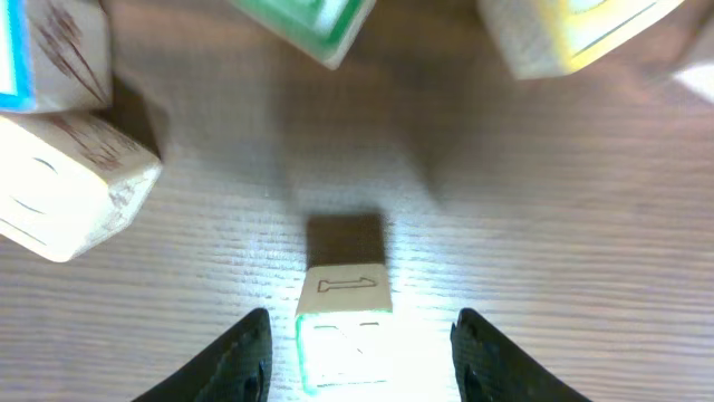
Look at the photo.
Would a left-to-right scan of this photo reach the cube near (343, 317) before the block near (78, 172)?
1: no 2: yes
1: no
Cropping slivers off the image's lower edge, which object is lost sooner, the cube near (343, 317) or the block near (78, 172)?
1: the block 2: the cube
2: the cube
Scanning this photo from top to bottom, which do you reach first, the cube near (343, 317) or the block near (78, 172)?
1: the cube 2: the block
2: the block
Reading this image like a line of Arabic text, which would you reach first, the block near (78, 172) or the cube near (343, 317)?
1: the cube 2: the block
1: the cube
